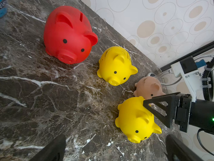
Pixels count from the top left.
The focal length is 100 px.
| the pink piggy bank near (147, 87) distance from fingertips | 32cm. |
